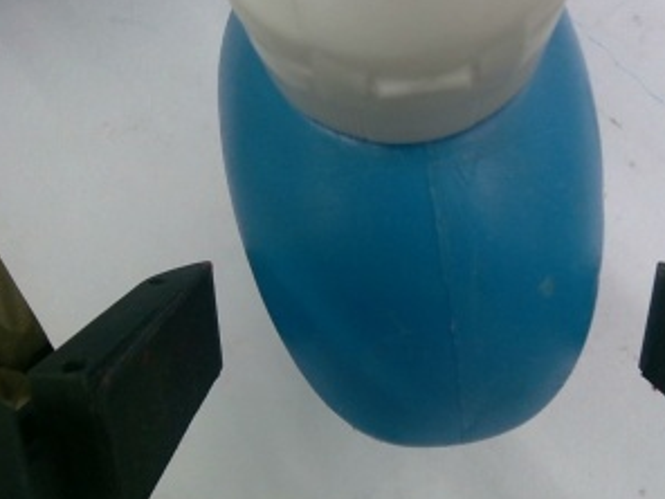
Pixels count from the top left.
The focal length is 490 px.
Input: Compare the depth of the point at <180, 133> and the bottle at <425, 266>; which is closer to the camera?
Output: the bottle at <425, 266>
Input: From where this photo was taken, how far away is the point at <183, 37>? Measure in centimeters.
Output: 27.5 centimeters
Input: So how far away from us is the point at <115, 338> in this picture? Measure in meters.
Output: 0.069 meters
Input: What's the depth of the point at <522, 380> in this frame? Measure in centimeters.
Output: 6.0 centimeters
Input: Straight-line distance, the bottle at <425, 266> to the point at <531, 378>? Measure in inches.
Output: 0.9 inches
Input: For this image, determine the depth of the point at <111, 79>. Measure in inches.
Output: 10.8 inches
